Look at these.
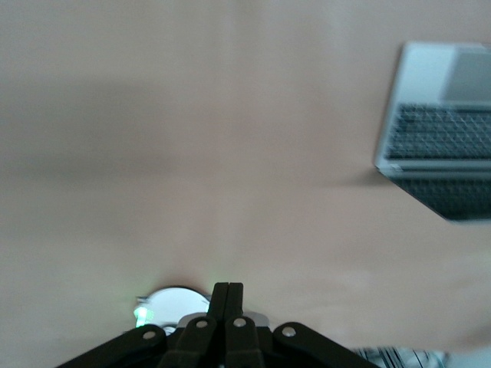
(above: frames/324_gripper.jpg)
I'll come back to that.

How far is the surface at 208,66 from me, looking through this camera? Around 17.6 in.
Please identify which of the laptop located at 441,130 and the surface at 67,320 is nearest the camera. The laptop located at 441,130.
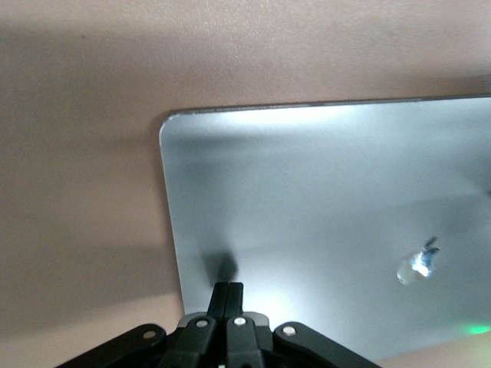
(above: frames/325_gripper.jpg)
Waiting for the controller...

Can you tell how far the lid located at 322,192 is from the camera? Around 6.2 in.
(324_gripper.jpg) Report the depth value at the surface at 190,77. Around 17.8 in.
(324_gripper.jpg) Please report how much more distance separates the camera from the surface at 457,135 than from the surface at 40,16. Around 5.0 in.
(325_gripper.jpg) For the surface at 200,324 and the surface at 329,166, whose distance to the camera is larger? The surface at 329,166.
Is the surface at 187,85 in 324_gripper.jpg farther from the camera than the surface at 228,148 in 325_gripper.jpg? Yes.
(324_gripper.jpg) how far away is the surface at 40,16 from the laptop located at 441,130 Around 25.5 in.
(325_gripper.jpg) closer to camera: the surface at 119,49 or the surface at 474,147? The surface at 119,49.
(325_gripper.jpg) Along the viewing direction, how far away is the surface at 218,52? Around 4.6 in.
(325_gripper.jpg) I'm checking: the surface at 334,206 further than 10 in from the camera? No.
